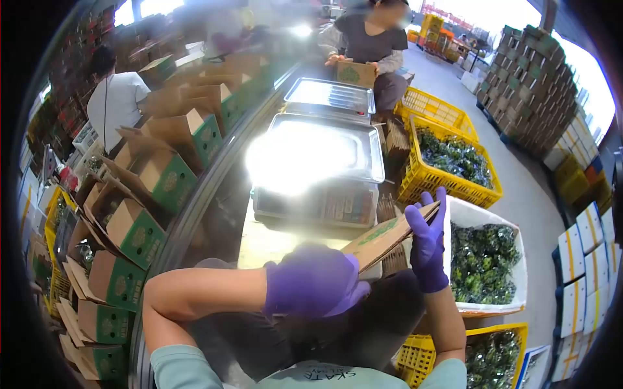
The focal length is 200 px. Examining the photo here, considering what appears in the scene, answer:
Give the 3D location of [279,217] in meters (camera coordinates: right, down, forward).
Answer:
(-0.113, 0.047, 0.496)

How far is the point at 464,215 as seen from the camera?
0.72 meters

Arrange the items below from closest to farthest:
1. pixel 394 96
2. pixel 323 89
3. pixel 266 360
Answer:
pixel 266 360
pixel 323 89
pixel 394 96

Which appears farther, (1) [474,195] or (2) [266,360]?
(1) [474,195]

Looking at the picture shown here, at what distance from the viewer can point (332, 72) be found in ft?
2.88

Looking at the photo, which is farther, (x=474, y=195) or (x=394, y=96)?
(x=394, y=96)

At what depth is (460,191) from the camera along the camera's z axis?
808 mm

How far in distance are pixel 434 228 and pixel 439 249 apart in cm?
3.3

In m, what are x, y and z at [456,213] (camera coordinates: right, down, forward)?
(0.566, 0.062, 0.720)

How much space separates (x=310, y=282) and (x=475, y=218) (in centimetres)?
88.6

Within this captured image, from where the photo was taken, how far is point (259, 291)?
0.18 metres

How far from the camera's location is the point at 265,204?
0.50m

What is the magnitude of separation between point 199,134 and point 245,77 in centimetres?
34.5

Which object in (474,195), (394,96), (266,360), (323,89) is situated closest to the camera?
(266,360)

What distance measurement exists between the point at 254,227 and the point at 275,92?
643 millimetres

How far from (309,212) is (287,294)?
0.34m

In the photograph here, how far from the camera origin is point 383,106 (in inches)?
41.80

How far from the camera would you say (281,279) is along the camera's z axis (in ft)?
0.56

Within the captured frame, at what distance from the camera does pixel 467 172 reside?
0.90 meters

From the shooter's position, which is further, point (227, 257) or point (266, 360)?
point (227, 257)

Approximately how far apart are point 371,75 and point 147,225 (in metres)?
1.10

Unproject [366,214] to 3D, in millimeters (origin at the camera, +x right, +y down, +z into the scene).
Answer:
(109, 40, 507)

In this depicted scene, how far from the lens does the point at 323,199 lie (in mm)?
502
